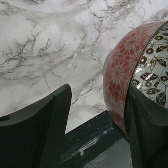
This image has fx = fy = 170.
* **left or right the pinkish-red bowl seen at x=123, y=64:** Right.
